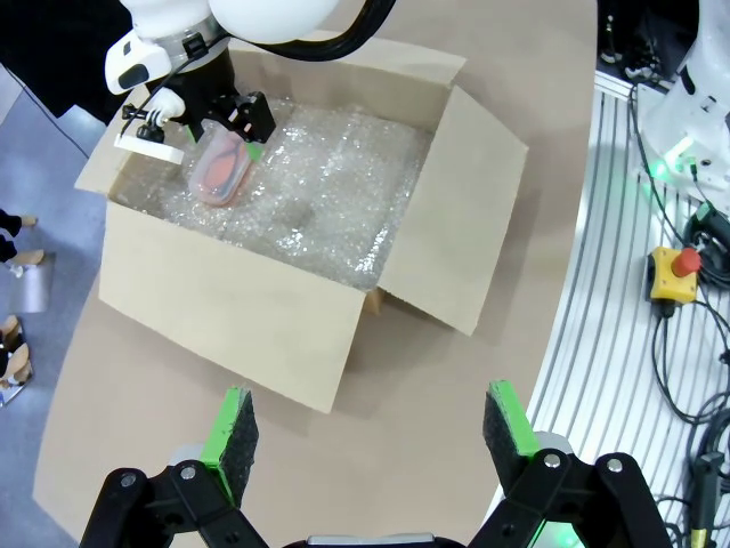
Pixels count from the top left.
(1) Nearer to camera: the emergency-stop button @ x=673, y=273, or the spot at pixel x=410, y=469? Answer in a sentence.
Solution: Between the emergency-stop button @ x=673, y=273 and the spot at pixel x=410, y=469, the one closer to the camera is the spot at pixel x=410, y=469.
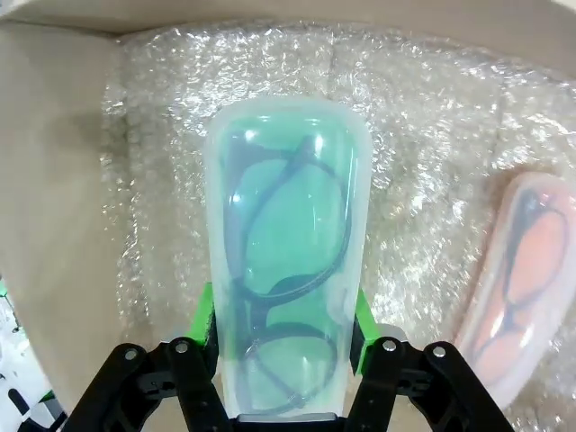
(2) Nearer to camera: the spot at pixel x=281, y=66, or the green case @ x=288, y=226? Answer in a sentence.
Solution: Between the spot at pixel x=281, y=66 and the green case @ x=288, y=226, the one closer to the camera is the green case @ x=288, y=226.
